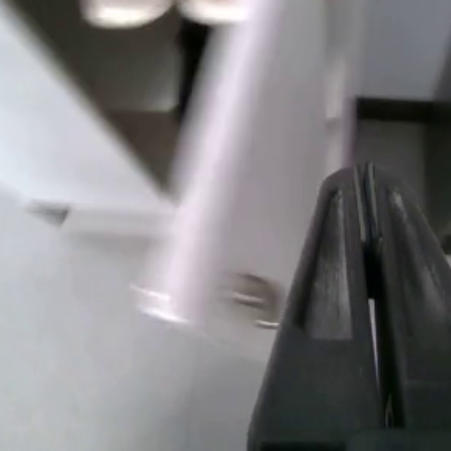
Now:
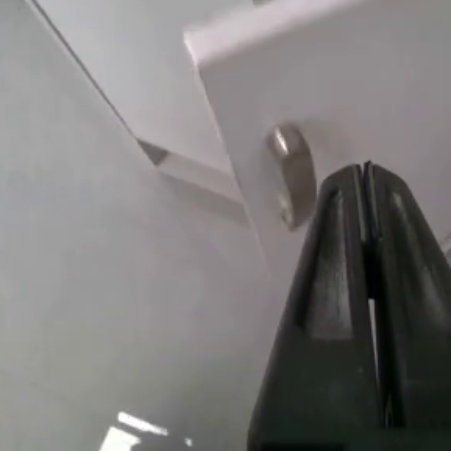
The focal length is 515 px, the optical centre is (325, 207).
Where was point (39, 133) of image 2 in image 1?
out of view
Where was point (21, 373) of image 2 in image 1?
out of view
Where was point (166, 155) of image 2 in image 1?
[67, 213]
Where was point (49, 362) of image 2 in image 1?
[3, 441]
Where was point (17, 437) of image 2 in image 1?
out of view
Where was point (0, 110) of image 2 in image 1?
out of view
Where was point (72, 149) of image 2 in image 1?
out of view
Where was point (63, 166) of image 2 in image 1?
out of view
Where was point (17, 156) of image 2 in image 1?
out of view
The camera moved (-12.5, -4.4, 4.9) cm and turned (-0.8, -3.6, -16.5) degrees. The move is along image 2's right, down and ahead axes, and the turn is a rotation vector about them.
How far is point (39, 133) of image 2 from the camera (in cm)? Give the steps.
In image 1: out of view, so can't triangulate
Estimated depth: about 105.2 cm
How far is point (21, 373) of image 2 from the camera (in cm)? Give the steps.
In image 1: out of view, so can't triangulate
Estimated depth: about 92.5 cm
